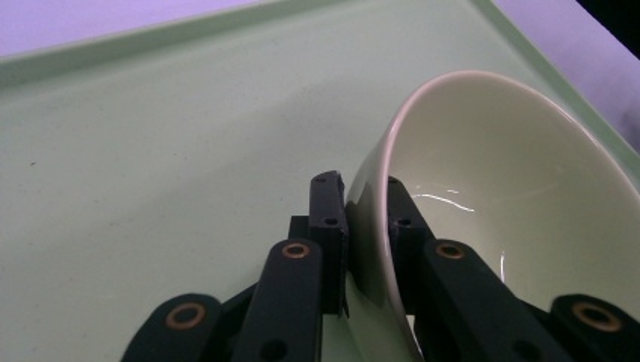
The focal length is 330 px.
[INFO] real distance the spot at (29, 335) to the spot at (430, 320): 11.1 centimeters
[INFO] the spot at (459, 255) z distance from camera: 6.8 centimeters
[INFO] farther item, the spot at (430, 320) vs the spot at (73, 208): the spot at (73, 208)
